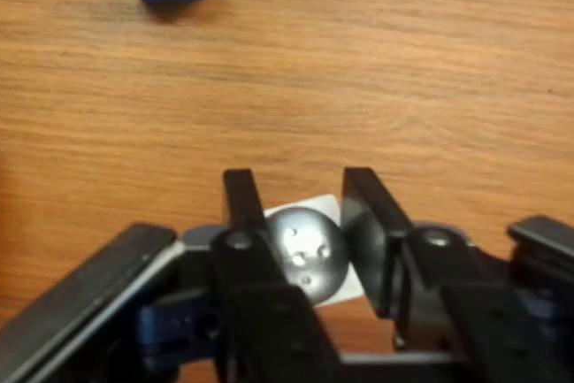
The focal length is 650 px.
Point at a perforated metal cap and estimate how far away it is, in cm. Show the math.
Location: (307, 254)
Opposite edges: (287, 206), (334, 293)
Size in pixels = √((334 - 287)² + (293 - 206)²) = 99 px
Actual size ≈ 2.4 cm
Distance from the camera = focal length × actual size / size in pixels = 650 × 2.4 / 99 = 15.8 cm
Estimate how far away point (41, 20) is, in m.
0.308
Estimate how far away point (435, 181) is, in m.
0.284
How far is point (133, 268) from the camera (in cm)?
11.6
